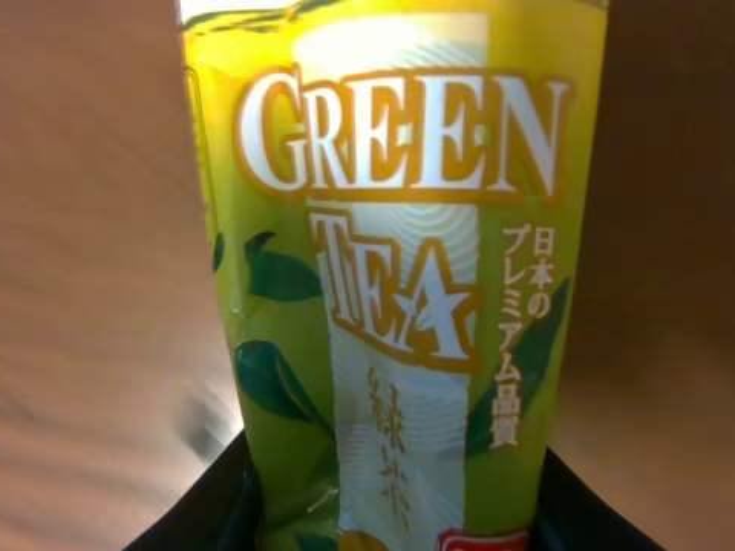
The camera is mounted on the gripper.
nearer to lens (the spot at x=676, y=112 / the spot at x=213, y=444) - The spot at x=676, y=112
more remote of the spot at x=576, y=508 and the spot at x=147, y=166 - The spot at x=147, y=166
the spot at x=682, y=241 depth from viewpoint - 10.1 centimeters
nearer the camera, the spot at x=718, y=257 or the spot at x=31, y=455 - The spot at x=718, y=257
